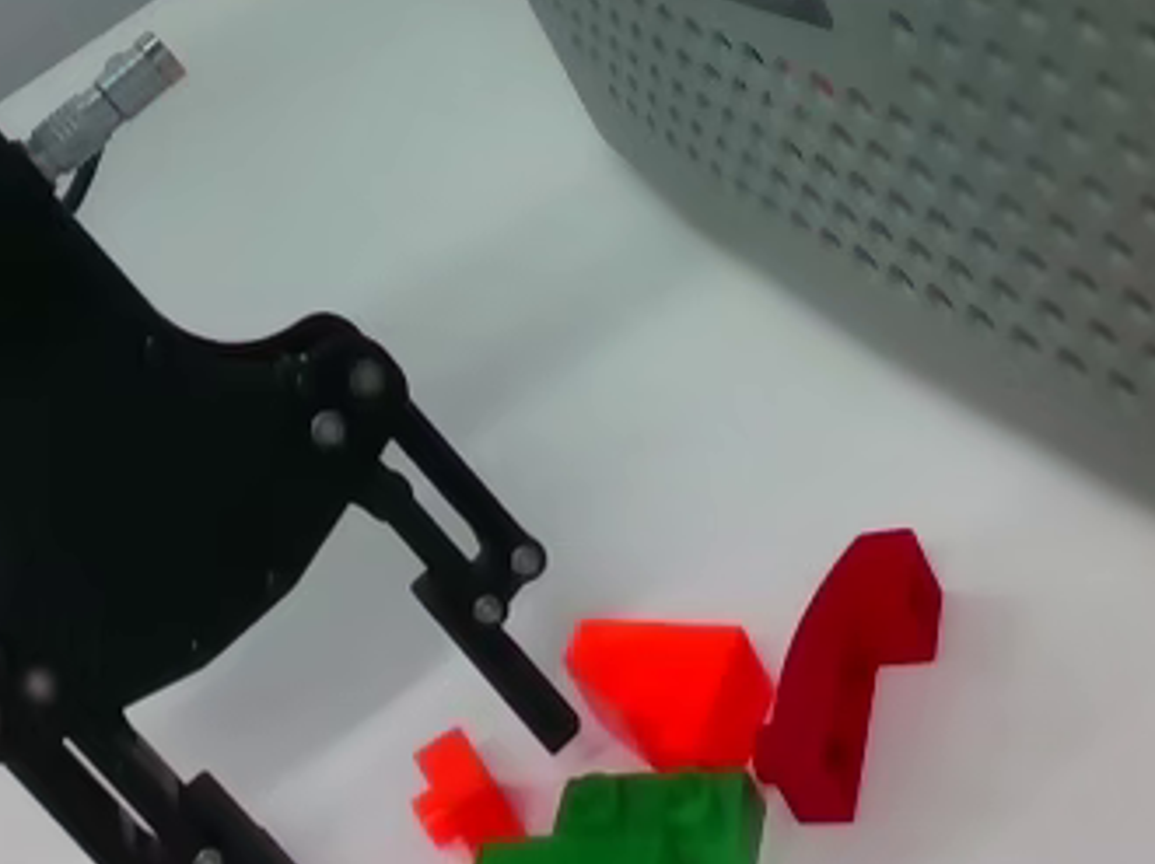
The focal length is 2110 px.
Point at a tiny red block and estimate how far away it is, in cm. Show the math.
Position in the image: (460, 795)
Endpoints: (422, 751), (488, 842)
Apparent size = sqrt((488 - 422)**2 + (842 - 751)**2) = 112 px
True size ~ 1.8 cm
Distance = focal length * true size / apparent size = 2110 * 1.8 / 112 = 33.9 cm
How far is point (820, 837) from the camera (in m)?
0.33
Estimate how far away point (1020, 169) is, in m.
0.31
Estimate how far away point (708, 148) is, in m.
0.42
